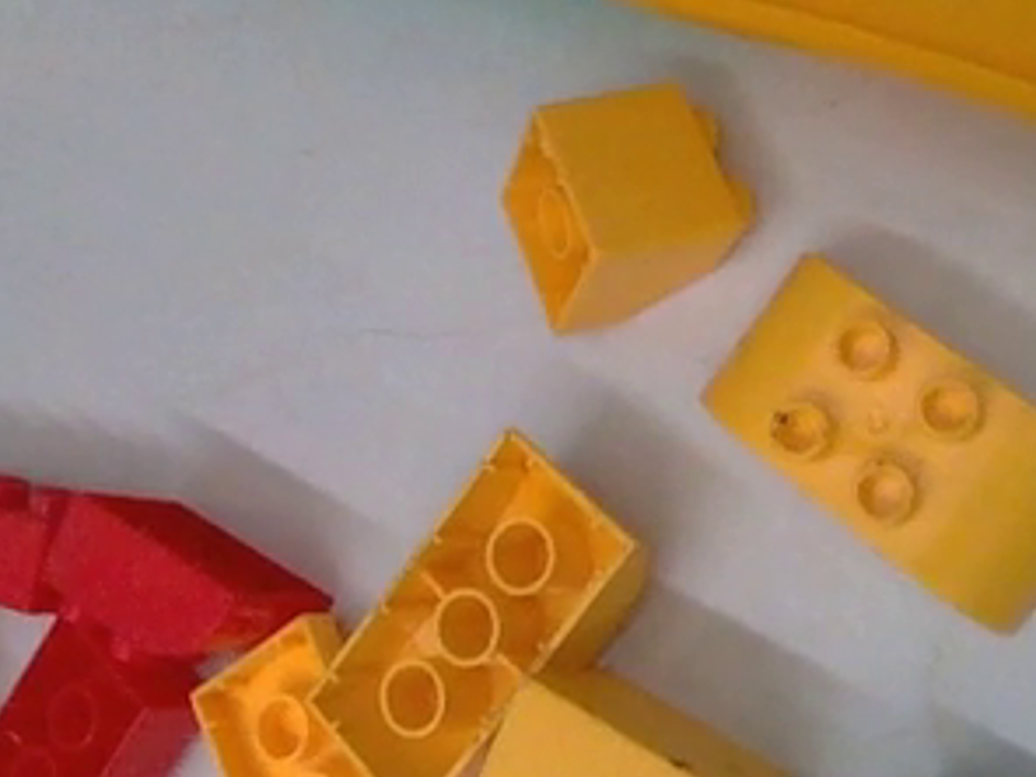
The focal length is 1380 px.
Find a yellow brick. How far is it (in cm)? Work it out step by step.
Location: (911, 435)
Opposite edges: (852, 526), (972, 362)
Apparent span = √((972 - 852)² + (526 - 362)²) = 203 px
Physical span ≈ 3.1 cm
Depth = focal length · physical span / apparent span = 1380 · 3.1 / 203 = 21.1 cm
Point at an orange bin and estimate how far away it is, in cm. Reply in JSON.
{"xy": [1016, 29], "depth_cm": 19.4}
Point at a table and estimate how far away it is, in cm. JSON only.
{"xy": [75, 134], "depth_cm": 34.4}
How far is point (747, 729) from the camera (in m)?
0.231
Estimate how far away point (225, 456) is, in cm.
29.8
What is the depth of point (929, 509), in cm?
20.7
